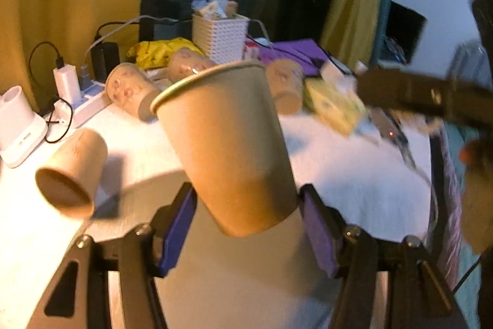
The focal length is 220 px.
Q: The location of the yellow bag at column 152, row 55: how do I move the plain tan paper cup at column 219, row 120 there, using the camera's left/right, up/down and forward/back? Use inches.
A: 6.5 left, 5.7 up, 10.8 forward
Q: Is the plain tan paper cup narrow enough to fit between gripper fingers that open to 1 inch?
A: no
Q: In camera depth, does carrying the white perforated basket at column 221, row 38 to the plain tan paper cup take it farther from the lens or closer to the lens?
A: closer
Q: Does the white perforated basket at column 221, row 38 need to move down or up in the image so that it reaches the plain tan paper cup?
A: down
